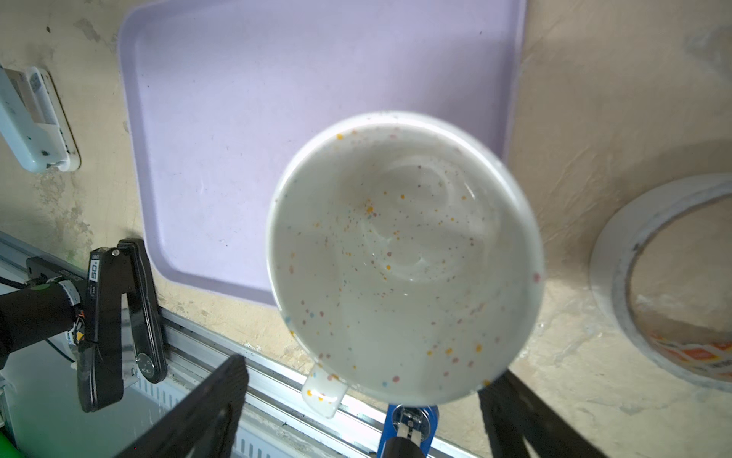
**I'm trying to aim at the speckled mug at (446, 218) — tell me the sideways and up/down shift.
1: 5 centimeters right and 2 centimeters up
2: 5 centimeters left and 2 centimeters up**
1

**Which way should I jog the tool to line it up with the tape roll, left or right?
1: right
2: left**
1

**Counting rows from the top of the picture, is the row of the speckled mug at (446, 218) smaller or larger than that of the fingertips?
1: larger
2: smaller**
2

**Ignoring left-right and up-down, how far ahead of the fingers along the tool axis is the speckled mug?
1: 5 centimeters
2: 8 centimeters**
2

